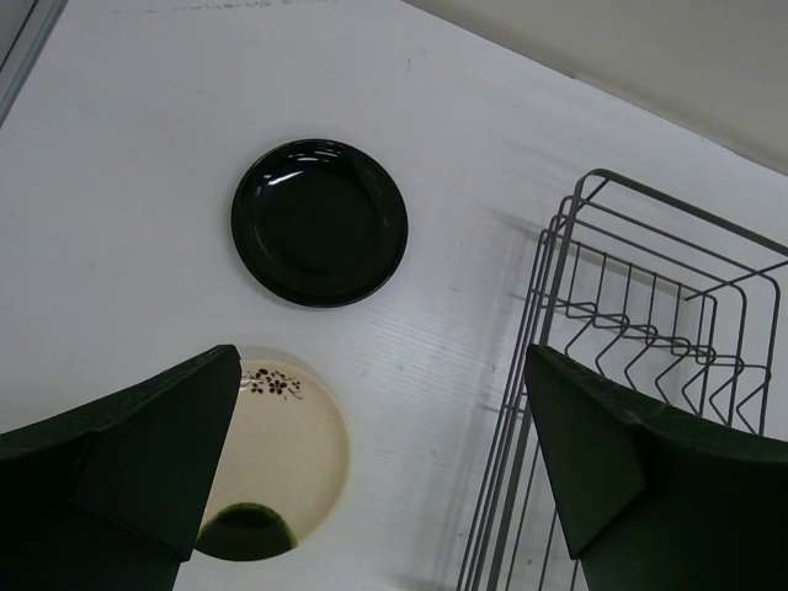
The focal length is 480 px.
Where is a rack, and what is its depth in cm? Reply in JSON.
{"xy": [663, 302], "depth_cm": 50.5}
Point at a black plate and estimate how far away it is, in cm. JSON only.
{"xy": [318, 209], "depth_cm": 42.5}
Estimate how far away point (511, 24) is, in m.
0.49
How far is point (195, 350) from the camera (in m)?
0.39
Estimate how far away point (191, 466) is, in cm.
11.4
